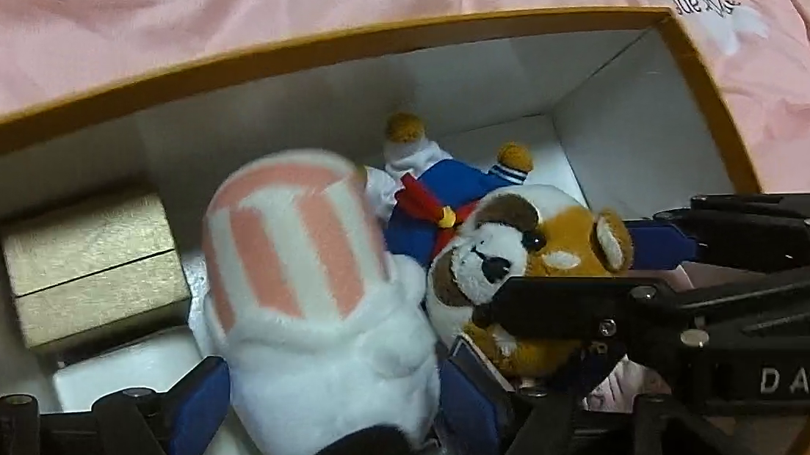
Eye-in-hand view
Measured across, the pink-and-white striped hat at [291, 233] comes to 5.1 cm.
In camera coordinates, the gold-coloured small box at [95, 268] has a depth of 16.3 cm.
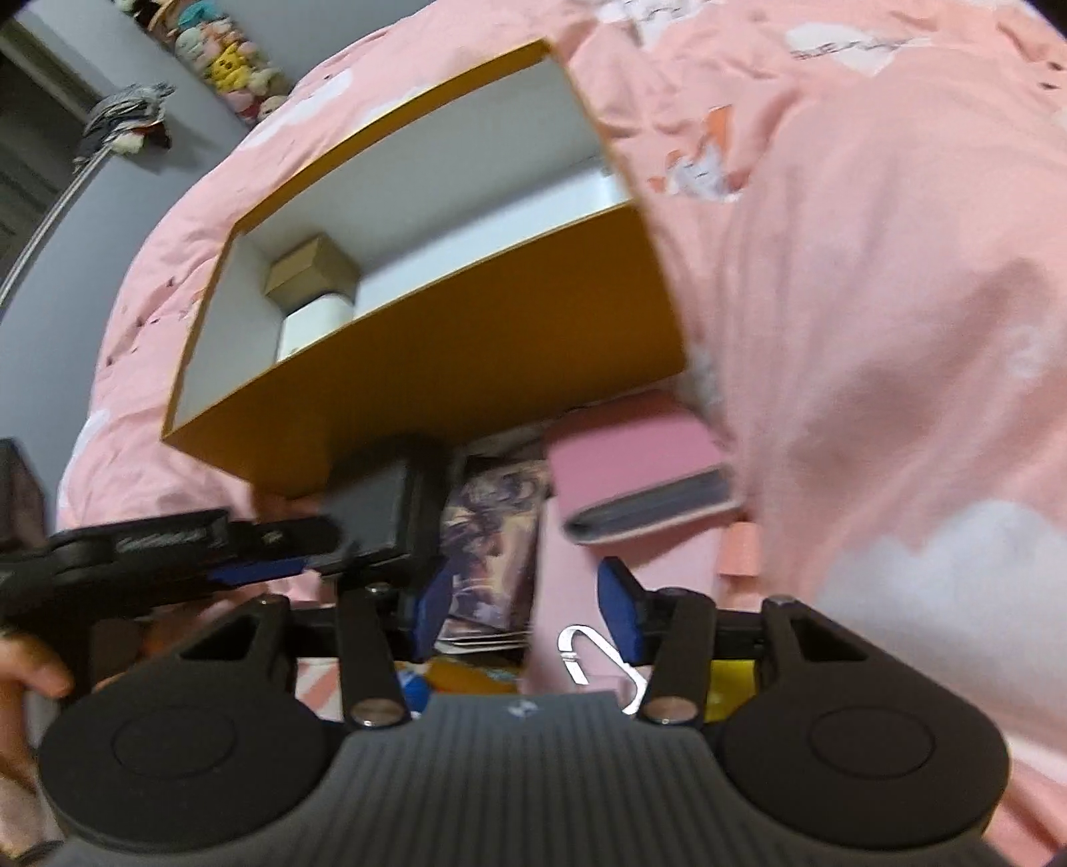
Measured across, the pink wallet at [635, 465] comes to 7.4 cm.
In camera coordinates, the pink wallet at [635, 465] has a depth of 21.0 cm.
